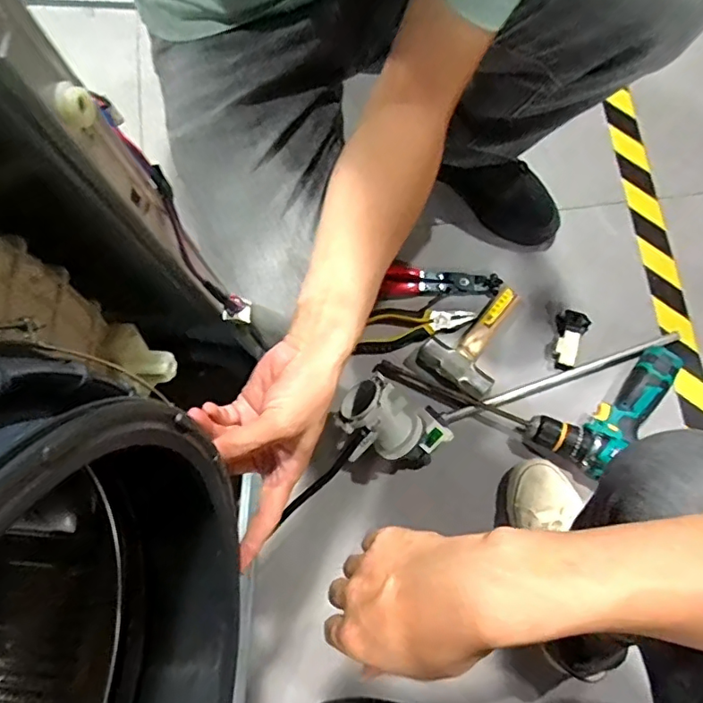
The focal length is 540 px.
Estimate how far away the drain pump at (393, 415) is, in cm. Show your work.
Endpoints: (342, 401), (429, 462)
True size ≈ 14.4 cm
Size in pixels = √((429 − 342)² + (462 − 401)²) = 106 px
Distance from the camera = focal length × true size ÷ size in pixels = 540 × 14.4 ÷ 106 = 73.4 cm
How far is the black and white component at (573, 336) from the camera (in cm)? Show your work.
Endpoints: (577, 311), (555, 368)
True size ≈ 9.0 cm
Size in pixels = √((577 − 555)² + (368 − 311)²) = 61 px
Distance from the camera = focal length × true size ÷ size in pixels = 540 × 9.0 ÷ 61 = 79.7 cm
